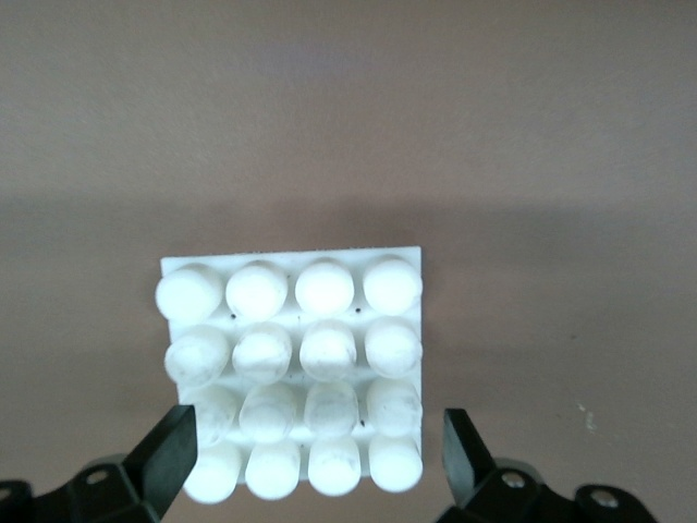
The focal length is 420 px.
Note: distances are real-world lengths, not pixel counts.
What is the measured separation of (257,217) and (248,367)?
0.241 ft

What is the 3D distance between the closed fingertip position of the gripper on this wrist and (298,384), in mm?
64

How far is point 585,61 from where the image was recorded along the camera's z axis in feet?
0.66

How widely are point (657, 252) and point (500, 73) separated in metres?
0.12

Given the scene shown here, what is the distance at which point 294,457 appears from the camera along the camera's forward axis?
22.2 centimetres

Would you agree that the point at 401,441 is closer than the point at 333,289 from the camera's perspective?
No

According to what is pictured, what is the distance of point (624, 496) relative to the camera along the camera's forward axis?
9.4cm

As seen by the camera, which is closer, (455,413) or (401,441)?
(455,413)

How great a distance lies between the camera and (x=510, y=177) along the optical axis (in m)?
0.21

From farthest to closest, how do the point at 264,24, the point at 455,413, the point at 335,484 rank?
the point at 335,484 → the point at 264,24 → the point at 455,413

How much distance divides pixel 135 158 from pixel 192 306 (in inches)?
3.00

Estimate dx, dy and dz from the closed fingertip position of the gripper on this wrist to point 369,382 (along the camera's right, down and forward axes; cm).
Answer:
(2.1, 0.5, 6.2)

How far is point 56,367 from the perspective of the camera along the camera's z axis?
8.51 inches

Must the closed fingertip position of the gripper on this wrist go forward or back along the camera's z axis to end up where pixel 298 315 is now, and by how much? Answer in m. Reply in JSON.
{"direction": "forward", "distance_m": 0.051}

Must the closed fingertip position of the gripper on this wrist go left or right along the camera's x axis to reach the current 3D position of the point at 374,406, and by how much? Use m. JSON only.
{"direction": "right", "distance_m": 0.022}

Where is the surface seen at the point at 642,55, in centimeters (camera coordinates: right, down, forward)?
(14.1, -10.1, 20.2)

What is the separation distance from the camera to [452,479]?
0.13m

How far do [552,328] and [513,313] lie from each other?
2.4 centimetres

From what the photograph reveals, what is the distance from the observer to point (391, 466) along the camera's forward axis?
0.708 feet

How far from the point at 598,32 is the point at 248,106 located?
0.17 meters

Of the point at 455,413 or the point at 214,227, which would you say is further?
the point at 214,227

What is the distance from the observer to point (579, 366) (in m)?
0.23

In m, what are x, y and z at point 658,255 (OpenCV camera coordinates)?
(0.162, -0.004, 0.221)

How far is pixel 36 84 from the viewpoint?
0.629ft

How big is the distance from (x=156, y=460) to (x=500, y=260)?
0.17m

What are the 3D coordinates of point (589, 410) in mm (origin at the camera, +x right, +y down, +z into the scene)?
(134, 83, 235)

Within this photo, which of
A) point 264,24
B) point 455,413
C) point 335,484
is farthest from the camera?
point 335,484
